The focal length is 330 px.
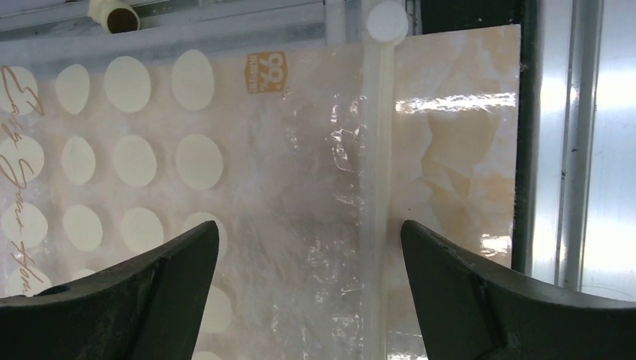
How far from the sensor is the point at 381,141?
5.90 inches

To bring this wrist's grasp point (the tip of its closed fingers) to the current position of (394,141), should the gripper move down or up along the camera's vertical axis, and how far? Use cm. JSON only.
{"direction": "up", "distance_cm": 3.9}

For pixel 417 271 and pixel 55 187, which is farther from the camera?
pixel 55 187

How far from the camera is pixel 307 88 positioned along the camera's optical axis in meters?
0.16

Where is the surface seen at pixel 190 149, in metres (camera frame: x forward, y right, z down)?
(0.179, -0.071, -0.018)

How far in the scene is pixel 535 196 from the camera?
0.14 meters

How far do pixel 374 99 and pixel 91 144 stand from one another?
0.17 meters

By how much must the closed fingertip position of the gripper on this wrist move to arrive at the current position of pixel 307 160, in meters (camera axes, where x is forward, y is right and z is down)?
(0.012, -0.002, -0.031)

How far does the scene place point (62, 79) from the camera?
19.9cm

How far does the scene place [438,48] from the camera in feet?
0.45

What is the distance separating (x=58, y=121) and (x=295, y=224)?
0.557 feet

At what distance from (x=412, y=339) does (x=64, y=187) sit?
232 mm

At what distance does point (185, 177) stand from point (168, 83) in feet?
0.17

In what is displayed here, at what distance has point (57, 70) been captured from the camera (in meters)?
0.20

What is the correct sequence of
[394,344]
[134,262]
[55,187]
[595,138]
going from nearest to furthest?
[134,262]
[595,138]
[394,344]
[55,187]

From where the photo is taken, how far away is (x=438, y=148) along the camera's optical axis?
14.3 cm

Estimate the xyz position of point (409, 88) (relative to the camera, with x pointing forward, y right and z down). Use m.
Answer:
(0.143, 0.040, -0.041)

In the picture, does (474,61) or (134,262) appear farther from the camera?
(474,61)

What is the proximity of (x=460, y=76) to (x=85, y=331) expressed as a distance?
0.15 meters

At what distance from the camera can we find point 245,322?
185 mm

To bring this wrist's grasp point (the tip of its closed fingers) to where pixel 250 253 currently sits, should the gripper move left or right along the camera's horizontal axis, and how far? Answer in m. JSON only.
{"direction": "left", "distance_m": 0.033}

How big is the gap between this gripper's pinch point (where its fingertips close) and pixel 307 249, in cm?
2.4

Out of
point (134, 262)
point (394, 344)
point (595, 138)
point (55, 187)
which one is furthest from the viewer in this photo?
point (55, 187)

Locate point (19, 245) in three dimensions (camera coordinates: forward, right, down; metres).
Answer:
(0.231, -0.215, 0.046)

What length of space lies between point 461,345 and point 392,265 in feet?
0.22

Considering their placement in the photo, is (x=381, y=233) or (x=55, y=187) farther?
(x=55, y=187)

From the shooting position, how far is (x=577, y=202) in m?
0.13
